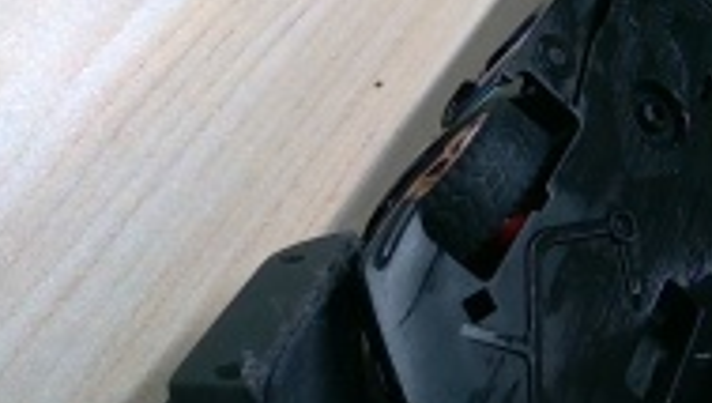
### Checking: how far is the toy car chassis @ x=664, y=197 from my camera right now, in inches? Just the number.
3.4

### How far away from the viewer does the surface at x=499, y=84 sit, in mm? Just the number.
85

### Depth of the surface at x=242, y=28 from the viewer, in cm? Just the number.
13.9

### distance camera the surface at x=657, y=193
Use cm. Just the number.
8.5

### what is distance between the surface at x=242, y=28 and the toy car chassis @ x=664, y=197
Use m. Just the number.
0.079

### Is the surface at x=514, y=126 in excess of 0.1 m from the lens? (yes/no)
No

